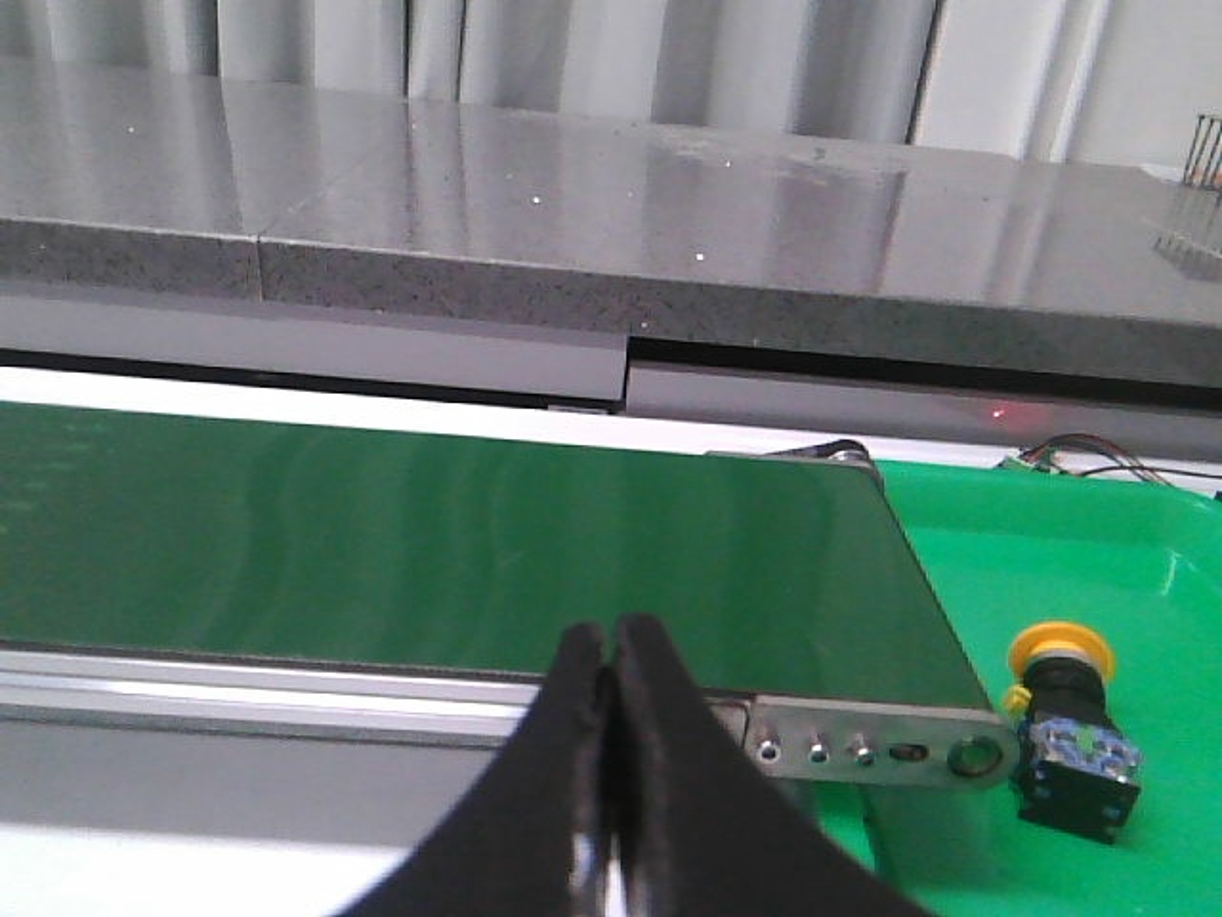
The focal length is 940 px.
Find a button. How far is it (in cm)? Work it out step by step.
Location: (1068, 719)
Edge pixels: (1064, 624), (1085, 837)
Apparent size = sqrt((1085 - 1064)**2 + (837 - 624)**2) = 214 px
Real size ~ 8.2 cm
Depth = focal length * real size / apparent size = 940 * 8.2 / 214 = 36.0 cm
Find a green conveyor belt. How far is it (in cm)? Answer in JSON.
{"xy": [382, 535], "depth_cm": 33.8}
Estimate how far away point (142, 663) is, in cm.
27.4
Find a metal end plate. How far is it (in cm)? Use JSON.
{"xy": [879, 751], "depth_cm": 28.0}
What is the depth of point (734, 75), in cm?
108.1
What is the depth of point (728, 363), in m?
0.61
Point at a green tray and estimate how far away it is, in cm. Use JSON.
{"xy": [1146, 572], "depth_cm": 48.8}
